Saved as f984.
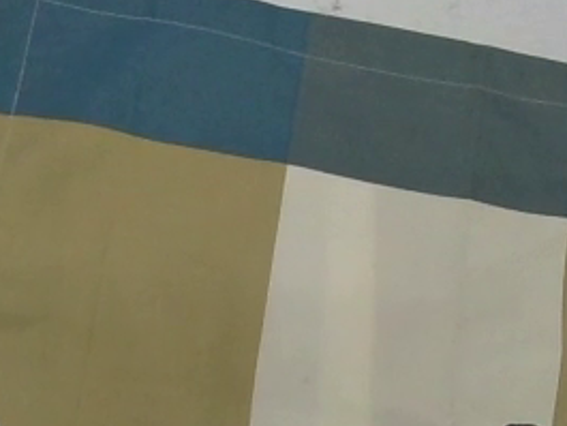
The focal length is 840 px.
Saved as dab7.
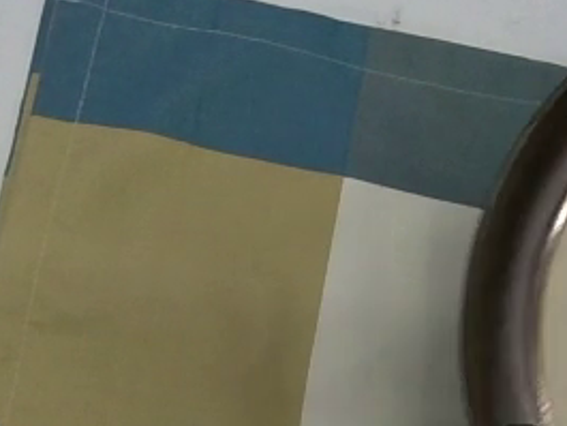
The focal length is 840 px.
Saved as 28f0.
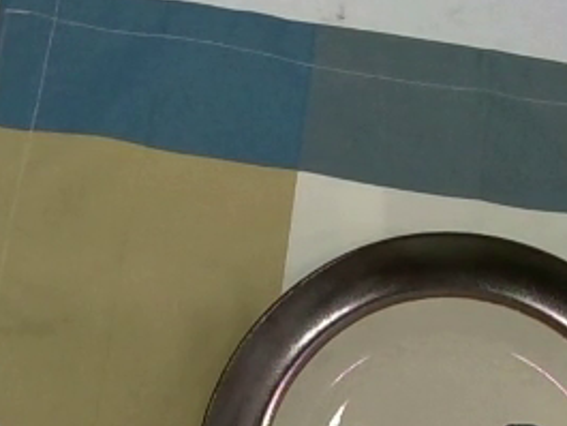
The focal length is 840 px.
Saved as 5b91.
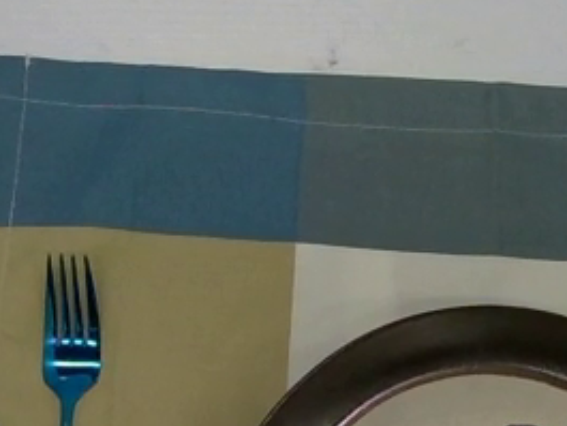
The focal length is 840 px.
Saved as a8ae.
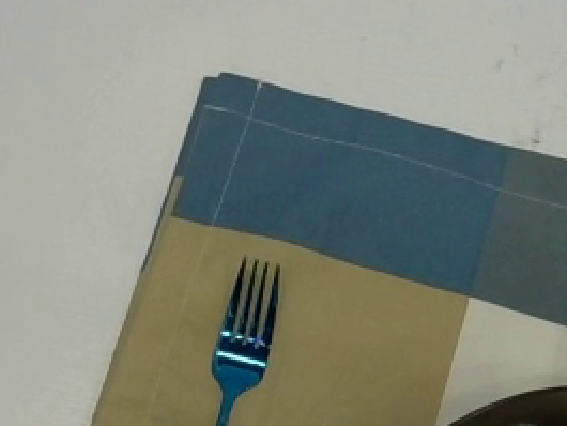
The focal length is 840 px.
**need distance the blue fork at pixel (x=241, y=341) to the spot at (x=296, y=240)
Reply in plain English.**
Measured in 3D, the distance from the blue fork at pixel (x=241, y=341) to the spot at (x=296, y=240) is 2.2 inches.

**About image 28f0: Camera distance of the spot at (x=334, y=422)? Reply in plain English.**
Looking through the camera, the spot at (x=334, y=422) is about 13.6 inches away.

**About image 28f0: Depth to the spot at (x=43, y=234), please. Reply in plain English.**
The z-distance from the camera to the spot at (x=43, y=234) is 14.6 inches.

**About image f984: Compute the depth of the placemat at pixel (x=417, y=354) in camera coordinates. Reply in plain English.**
By my estimate, the placemat at pixel (x=417, y=354) is 14.0 inches from the camera.

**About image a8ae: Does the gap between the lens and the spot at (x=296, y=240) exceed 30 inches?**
nope

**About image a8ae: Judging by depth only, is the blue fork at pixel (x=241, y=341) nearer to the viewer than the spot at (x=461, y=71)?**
yep

